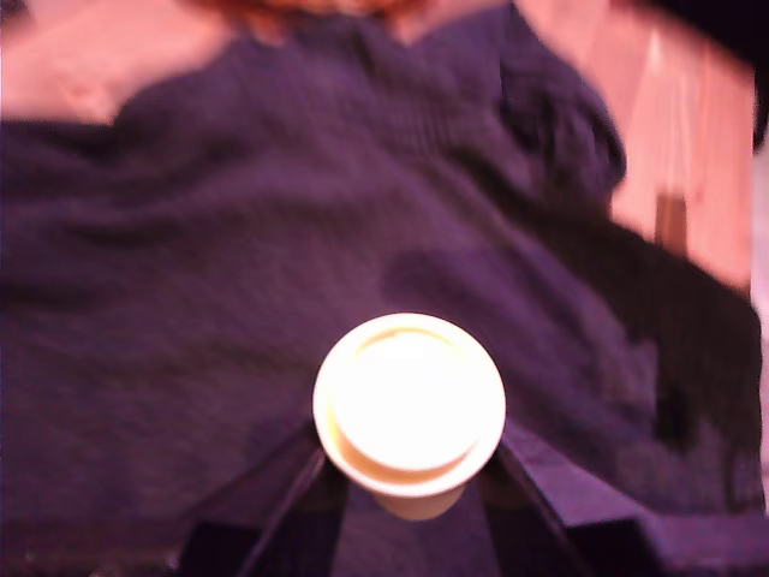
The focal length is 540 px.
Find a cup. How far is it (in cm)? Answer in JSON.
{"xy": [410, 393], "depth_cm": 10.1}
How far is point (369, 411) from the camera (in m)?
0.099
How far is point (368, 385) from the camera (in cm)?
10.2
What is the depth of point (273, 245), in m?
0.264
